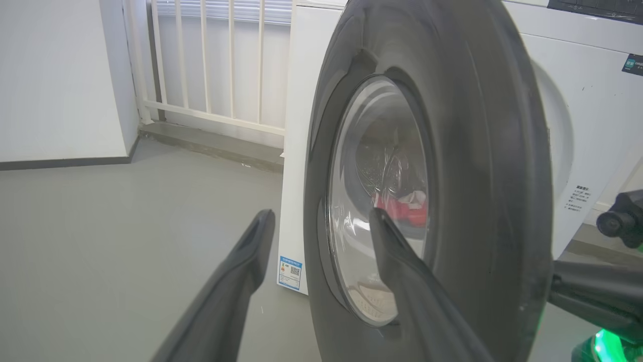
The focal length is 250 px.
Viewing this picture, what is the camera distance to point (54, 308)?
565mm

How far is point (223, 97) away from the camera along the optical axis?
135.0cm

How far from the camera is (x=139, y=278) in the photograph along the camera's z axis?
688mm

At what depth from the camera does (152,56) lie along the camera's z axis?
1.334 metres

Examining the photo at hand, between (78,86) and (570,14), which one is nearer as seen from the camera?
(570,14)

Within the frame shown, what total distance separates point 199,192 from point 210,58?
2.302ft

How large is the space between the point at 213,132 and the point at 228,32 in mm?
622

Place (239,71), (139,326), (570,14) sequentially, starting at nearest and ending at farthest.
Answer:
(570,14) → (139,326) → (239,71)

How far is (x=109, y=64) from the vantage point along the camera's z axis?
1101 millimetres

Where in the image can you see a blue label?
[291, 271]

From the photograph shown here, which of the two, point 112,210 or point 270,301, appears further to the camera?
point 112,210

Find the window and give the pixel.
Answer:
(399, 206)

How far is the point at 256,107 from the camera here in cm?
132.6

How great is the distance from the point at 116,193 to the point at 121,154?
0.354 metres

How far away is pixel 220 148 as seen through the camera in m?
1.462

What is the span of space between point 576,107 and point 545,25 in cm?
13.2

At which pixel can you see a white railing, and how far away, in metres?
[206,65], 1.276 metres

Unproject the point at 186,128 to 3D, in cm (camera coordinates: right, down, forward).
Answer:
(-89.0, -30.9, 159.6)

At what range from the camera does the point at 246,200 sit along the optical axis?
113.7cm

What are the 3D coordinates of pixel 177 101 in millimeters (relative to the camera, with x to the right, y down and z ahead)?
(-868, -445, 1448)
